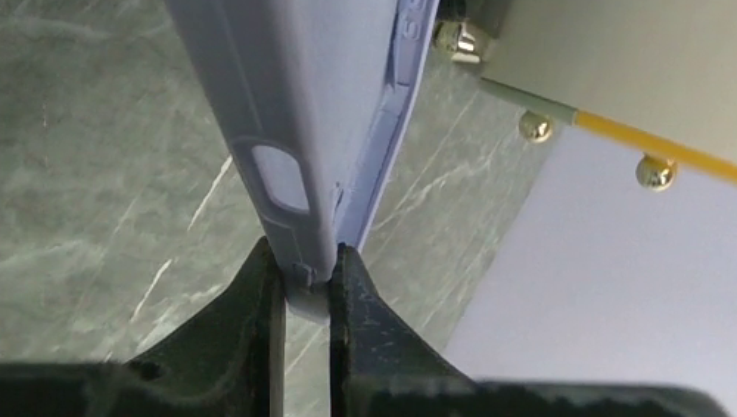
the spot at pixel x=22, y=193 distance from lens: 17.5 cm
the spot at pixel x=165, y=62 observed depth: 19.9 cm
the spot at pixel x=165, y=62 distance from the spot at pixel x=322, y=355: 28.4 cm
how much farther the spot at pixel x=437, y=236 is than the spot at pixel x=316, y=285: 42.1 cm
